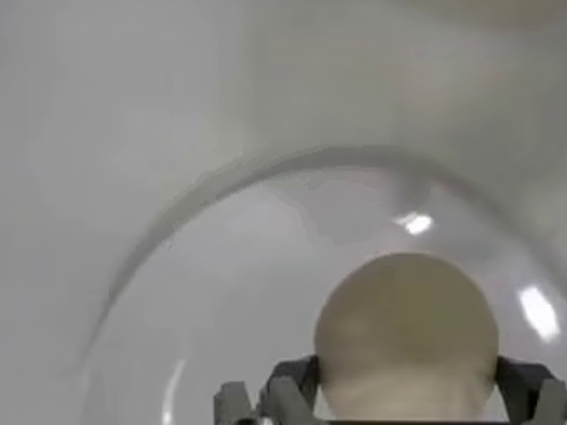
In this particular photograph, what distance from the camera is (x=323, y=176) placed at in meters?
0.394

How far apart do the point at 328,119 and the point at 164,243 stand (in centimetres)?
14.2

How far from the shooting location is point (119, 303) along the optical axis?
0.367 meters

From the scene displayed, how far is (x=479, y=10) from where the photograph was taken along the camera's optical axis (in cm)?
41.3

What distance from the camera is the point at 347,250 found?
38.1 centimetres

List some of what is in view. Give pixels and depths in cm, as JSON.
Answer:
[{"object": "plate", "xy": [161, 365], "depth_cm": 37.1}]

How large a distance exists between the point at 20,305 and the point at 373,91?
0.277 metres

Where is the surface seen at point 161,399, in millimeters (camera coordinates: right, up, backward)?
(-77, -121, -369)

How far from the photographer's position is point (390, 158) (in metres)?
0.397

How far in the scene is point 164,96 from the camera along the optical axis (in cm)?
40.2

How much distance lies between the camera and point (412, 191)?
394mm

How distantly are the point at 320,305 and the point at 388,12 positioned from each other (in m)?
0.223

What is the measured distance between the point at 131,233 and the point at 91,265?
1.27 inches

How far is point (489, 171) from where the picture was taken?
0.396 metres

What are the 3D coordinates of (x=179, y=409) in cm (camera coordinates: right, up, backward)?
(-6.6, -12.9, -36.9)
